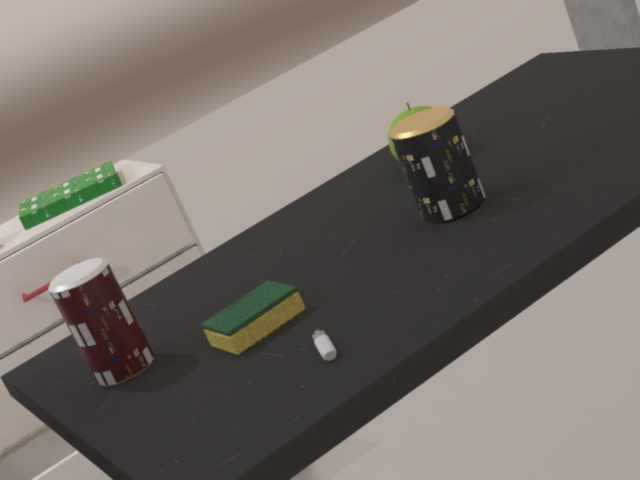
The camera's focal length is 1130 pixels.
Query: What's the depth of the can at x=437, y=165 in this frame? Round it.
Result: Around 119 cm
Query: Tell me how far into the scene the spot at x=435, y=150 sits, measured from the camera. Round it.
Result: Around 118 cm
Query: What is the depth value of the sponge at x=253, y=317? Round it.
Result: Around 112 cm
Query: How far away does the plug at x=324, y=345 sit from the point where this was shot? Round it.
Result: Around 103 cm
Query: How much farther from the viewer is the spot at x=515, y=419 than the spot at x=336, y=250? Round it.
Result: Around 92 cm
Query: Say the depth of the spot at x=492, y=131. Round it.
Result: Around 145 cm
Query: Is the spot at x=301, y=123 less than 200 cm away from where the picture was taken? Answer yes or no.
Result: No
